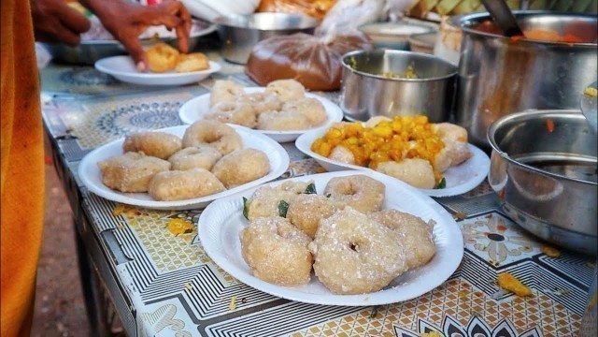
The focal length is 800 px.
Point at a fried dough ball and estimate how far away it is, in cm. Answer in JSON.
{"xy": [356, 254], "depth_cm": 64.5}
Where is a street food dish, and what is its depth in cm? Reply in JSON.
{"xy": [316, 291], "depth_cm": 65.1}
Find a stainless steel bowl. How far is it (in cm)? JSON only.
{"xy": [548, 174], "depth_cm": 67.6}
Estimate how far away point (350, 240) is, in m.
0.653
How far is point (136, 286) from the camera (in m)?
0.668
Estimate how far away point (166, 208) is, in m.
0.774
